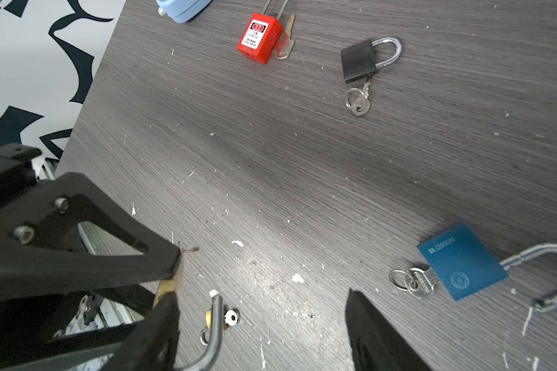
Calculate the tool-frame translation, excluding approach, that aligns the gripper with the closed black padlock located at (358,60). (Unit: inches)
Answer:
right: 3.5 inches and up: 2.4 inches
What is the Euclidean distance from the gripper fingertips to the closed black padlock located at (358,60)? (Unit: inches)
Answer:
8.4 inches
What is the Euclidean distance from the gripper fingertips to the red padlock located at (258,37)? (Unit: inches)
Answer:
10.7 inches
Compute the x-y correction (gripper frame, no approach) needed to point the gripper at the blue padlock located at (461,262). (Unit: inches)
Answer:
right: 5.2 inches and down: 1.7 inches
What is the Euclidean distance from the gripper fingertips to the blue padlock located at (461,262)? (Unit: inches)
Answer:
5.9 inches
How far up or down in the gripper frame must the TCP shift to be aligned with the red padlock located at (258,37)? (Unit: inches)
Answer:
up: 3.0 inches
